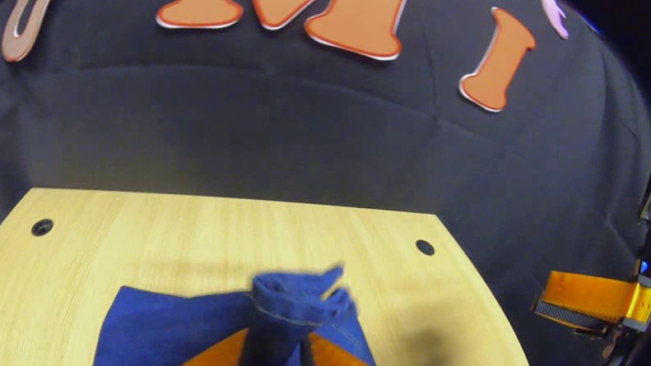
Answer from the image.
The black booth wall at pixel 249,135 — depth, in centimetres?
48.4 cm.

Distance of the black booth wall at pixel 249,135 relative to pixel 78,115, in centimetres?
36.7 cm.

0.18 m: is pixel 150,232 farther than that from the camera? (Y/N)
Y.

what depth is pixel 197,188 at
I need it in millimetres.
558 mm.

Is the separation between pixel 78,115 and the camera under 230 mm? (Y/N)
N.

